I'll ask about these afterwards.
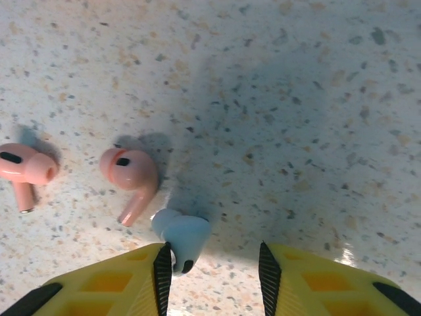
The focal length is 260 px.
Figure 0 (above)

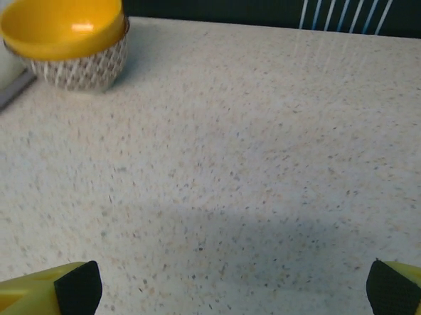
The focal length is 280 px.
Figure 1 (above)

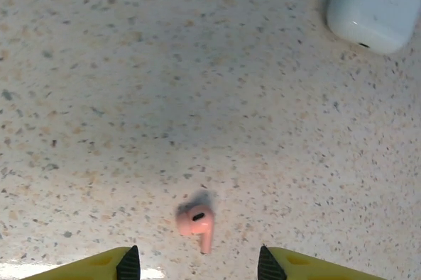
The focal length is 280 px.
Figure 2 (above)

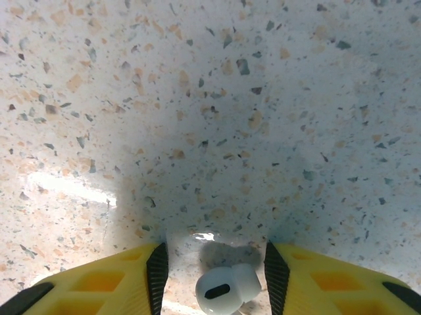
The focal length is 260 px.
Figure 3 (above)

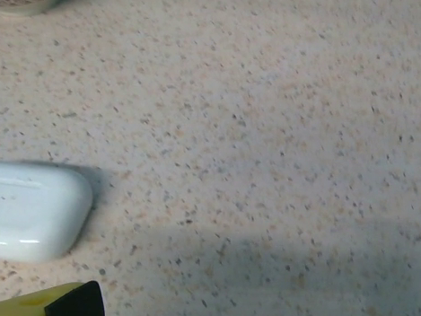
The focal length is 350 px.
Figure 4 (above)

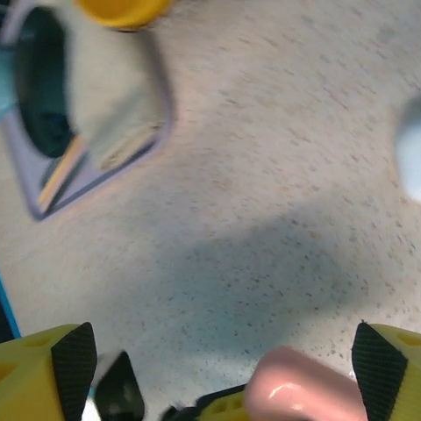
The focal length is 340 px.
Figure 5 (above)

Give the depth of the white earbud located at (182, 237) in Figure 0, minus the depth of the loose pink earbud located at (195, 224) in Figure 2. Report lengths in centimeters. -6.3 cm.
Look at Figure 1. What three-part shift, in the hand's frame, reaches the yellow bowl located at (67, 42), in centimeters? 13.8 cm to the left, then 6.8 cm up, then 18.9 cm forward.
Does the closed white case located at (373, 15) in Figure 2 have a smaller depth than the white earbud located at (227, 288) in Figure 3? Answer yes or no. No.
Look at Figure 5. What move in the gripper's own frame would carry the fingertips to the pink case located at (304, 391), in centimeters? 3.8 cm to the right, then 6.9 cm down, then 3.6 cm forward.
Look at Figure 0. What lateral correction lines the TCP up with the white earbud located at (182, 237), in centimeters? 1.1 cm to the left.
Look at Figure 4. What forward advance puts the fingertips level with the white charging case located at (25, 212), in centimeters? ~5.4 cm.
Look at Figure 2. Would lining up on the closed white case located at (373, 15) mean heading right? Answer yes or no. Yes.
